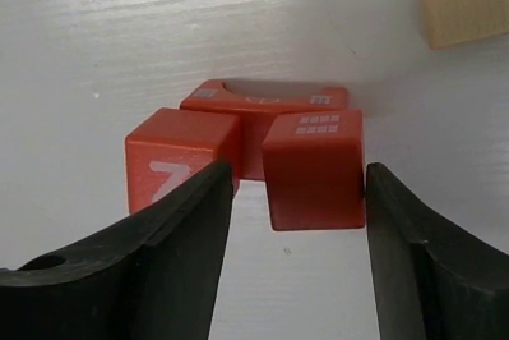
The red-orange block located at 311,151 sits 0.8 centimetres from the gripper's fingertips.
